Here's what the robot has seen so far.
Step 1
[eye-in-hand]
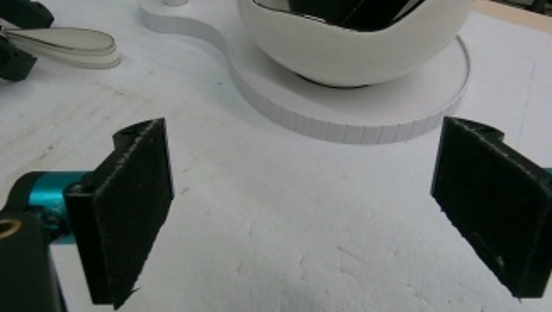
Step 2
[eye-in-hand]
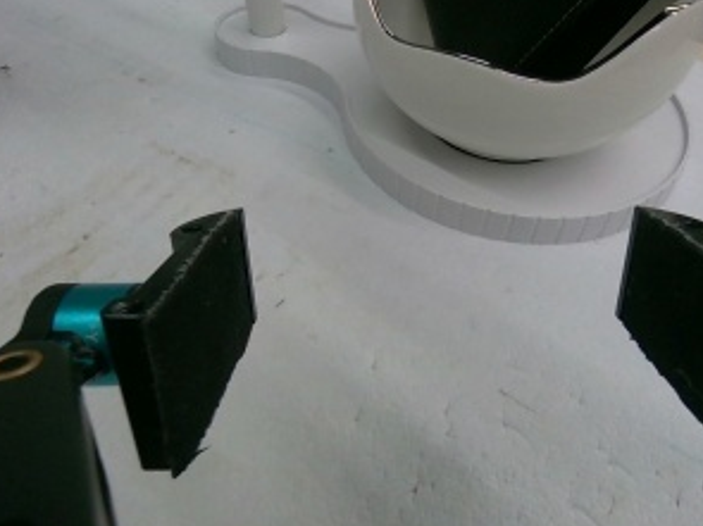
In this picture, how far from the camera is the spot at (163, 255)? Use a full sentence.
The spot at (163, 255) has a depth from the camera of 20.7 centimetres.
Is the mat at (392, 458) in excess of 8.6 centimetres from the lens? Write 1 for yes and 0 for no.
1
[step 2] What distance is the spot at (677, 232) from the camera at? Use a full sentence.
The distance between the camera and the spot at (677, 232) comes out to 8.8 centimetres.
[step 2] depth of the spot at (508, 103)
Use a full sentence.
As far as I can tell, the spot at (508, 103) is 16.6 centimetres from the camera.
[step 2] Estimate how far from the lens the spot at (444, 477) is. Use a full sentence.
Relative to the camera, the spot at (444, 477) sits at a depth of 15.1 centimetres.
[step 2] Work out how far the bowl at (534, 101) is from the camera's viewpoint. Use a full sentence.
Seen from the camera, the bowl at (534, 101) lies at a depth of 16.2 centimetres.
